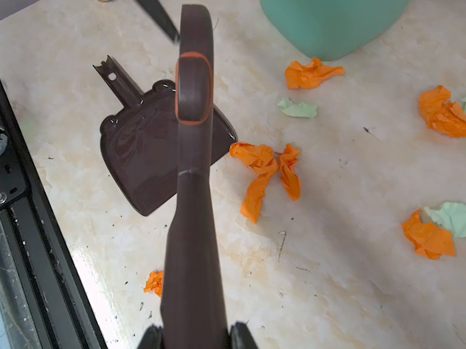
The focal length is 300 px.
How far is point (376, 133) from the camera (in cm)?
40.9
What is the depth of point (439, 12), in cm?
47.9
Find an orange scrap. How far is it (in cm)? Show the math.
Position in the image: (303, 75)
Edge pixels: (285, 77), (343, 68)
Apparent size = √((343 - 285)² + (77 - 68)²) = 59 px
Real size ≈ 8.2 cm
Depth = focal length · real size / apparent size = 300 · 8.2 / 59 = 41.7 cm
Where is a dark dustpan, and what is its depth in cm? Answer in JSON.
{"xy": [140, 132], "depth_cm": 43.9}
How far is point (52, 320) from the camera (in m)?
0.352
